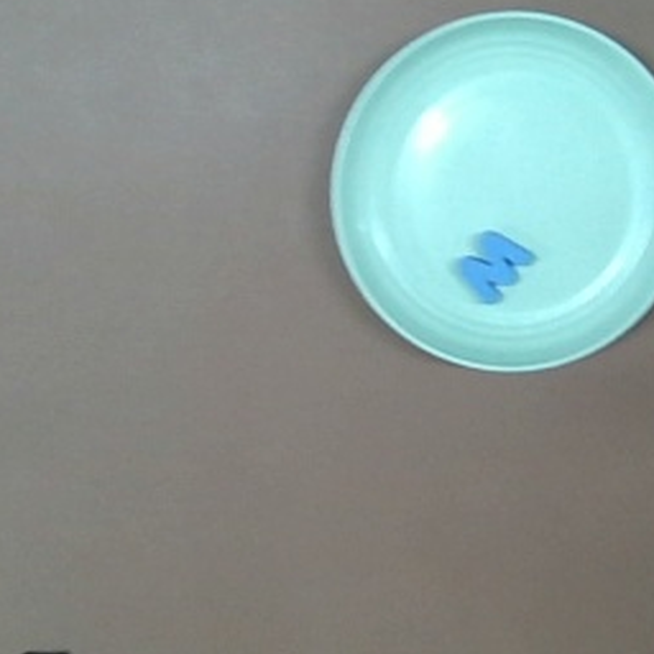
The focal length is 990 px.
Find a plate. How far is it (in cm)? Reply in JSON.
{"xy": [514, 162], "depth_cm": 56.8}
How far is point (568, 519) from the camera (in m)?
0.619
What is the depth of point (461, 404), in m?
0.608
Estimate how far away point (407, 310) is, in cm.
58.1
